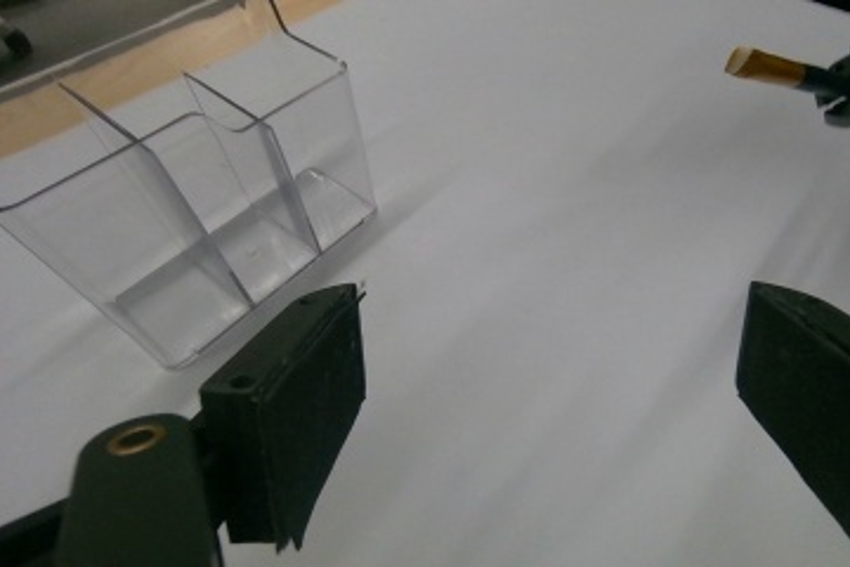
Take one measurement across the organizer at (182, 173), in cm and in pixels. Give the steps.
Actual span ≈ 12.9 cm
Opposite edges: (50, 266), (316, 50)
Span in the image = √((316 − 50)² + (266 − 50)²) = 343 px
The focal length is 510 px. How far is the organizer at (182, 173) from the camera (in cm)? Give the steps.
Distance from the camera = focal length × actual span ÷ span in the image = 510 × 12.9 ÷ 343 = 19.2 cm
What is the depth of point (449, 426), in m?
0.212
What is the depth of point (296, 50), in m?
0.225
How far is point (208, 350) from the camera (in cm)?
22.9
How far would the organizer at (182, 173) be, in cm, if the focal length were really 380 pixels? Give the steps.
Distance from the camera = focal length × actual span ÷ span in the image = 380 × 12.9 ÷ 343 = 14.3 cm
